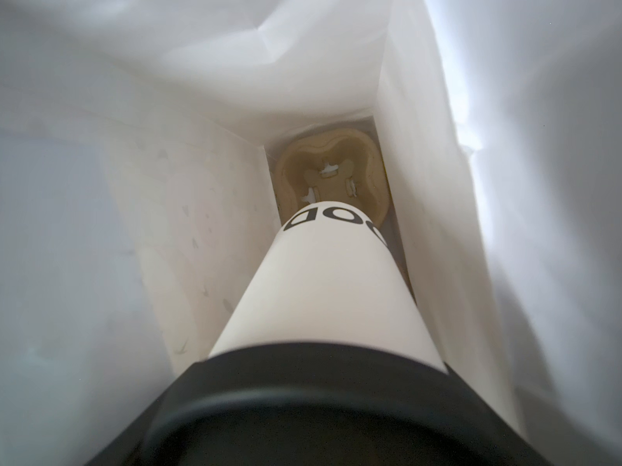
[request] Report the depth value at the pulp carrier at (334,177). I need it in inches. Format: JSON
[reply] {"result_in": 10.7}
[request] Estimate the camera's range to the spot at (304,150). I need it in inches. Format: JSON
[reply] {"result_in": 9.4}
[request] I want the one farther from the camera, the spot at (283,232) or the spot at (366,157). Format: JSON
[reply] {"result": "spot at (366,157)"}
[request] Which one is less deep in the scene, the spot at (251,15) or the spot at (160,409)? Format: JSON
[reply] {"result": "spot at (160,409)"}
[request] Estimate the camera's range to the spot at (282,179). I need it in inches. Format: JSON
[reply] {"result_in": 9.7}
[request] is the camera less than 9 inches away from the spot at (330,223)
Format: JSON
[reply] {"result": true}
